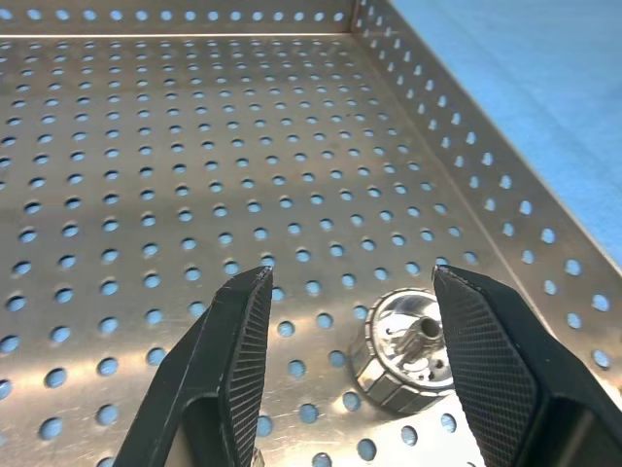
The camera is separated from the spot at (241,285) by 9 centimetres.
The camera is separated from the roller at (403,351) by 13 centimetres.
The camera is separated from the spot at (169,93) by 24 centimetres.
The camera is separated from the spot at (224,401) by 6 centimetres.
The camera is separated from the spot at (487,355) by 7 centimetres.
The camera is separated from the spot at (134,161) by 20 centimetres.
